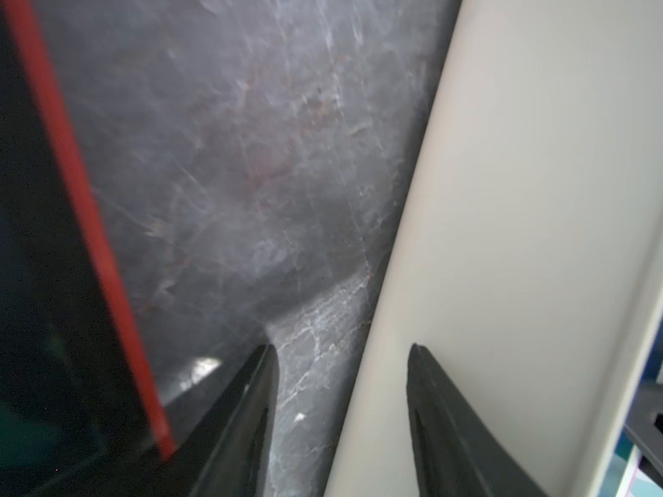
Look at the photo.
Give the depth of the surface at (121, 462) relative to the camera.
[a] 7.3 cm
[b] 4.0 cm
a

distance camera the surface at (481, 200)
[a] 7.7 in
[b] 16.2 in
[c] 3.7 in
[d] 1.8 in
c

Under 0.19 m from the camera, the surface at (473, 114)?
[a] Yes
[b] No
a

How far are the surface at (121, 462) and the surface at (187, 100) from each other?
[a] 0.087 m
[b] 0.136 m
a

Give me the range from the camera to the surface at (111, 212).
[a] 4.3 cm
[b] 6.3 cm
b

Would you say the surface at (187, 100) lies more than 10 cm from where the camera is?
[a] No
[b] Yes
a

